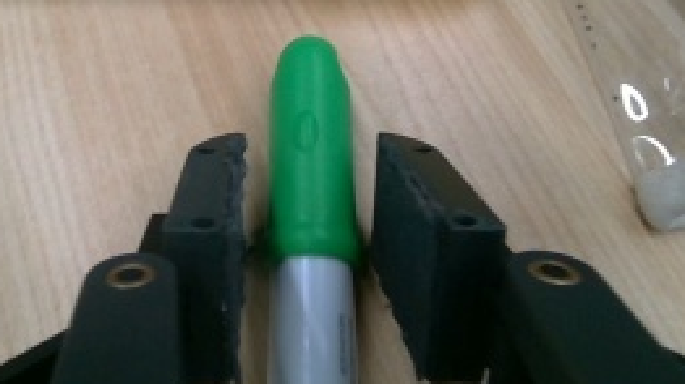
Width-wise, the bright green cap comes in at 1.3 centimeters.
